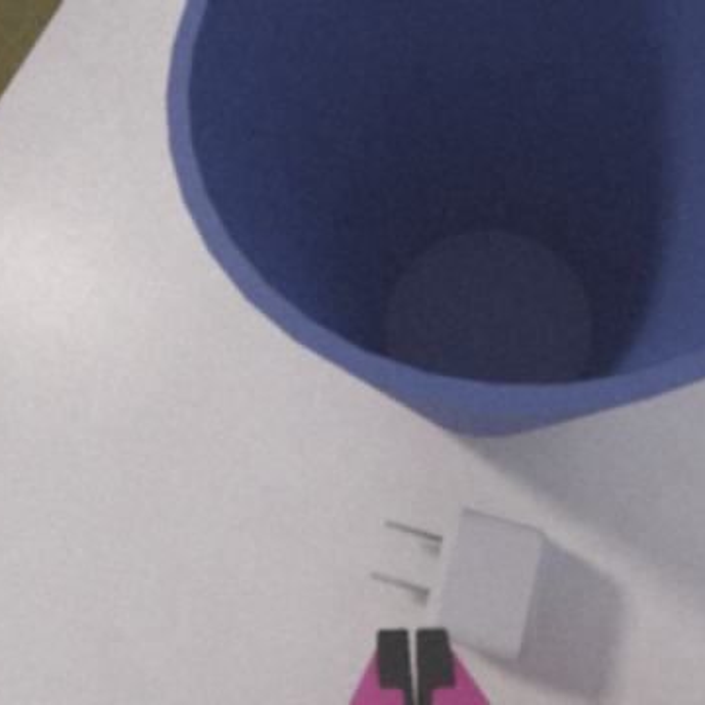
**Question:** Left or right of the claw is the cup seen at (541, 185)?
**Answer:** right

**Question:** Is the gripper going to be short of the cup seen at (541, 185) even after moving 1 in in the direction it points? (yes/no)
**Answer:** yes

**Question:** Is the charger seen at (484, 582) to the gripper's left or to its right?
**Answer:** right

**Question:** State the distance between the gripper fingertips and the spot at pixel (208, 643). I need it in inches.
**Answer:** 3.1

**Question:** How far is the charger seen at (484, 582) in front of your fingers, counting only the gripper's forward direction? I need it in inches.
**Answer:** 1.2

